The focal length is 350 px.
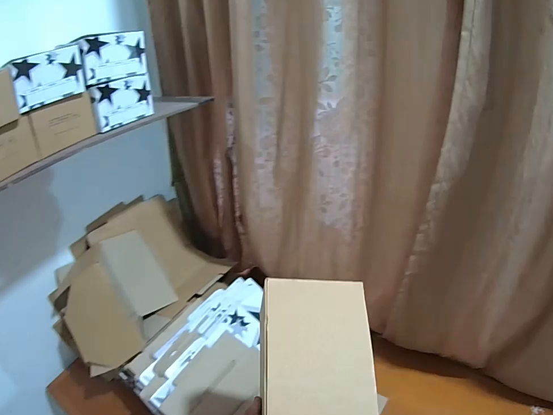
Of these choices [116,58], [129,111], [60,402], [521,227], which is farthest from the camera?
[60,402]

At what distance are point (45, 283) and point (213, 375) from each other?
585 millimetres

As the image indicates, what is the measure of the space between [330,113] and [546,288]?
60.1 centimetres

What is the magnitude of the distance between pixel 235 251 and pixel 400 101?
0.833 m

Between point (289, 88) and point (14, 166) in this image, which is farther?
point (289, 88)

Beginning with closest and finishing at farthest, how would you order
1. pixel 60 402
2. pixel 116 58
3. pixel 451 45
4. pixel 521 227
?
pixel 451 45 < pixel 521 227 < pixel 116 58 < pixel 60 402

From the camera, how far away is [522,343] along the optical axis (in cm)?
67.1

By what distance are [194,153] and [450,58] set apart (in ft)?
2.593

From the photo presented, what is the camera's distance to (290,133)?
76.2cm

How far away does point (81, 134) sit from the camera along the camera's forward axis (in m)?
0.613

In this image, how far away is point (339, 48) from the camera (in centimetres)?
60.1

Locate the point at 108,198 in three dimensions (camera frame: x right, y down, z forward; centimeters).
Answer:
(-51.1, -4.1, 99.1)

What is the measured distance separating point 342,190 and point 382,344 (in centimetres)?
50.4

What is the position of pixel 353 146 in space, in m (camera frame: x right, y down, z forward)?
(0.157, -0.128, 0.707)

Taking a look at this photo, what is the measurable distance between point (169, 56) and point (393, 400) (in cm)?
114.0

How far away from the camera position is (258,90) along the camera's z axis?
2.475ft

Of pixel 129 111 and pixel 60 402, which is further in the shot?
pixel 60 402

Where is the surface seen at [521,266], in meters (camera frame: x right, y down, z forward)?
(0.513, 0.101, 0.593)

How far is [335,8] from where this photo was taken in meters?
0.569

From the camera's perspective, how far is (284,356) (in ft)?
1.294

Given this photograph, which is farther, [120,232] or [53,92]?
[120,232]

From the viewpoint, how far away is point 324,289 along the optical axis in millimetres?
462

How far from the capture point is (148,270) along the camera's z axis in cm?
98.3
